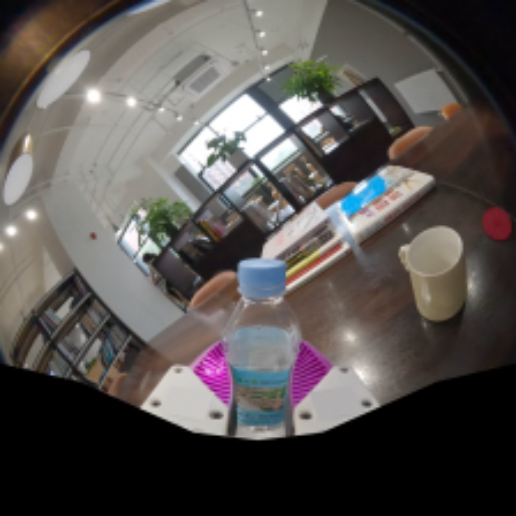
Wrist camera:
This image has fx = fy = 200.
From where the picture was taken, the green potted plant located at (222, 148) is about 165 cm away.
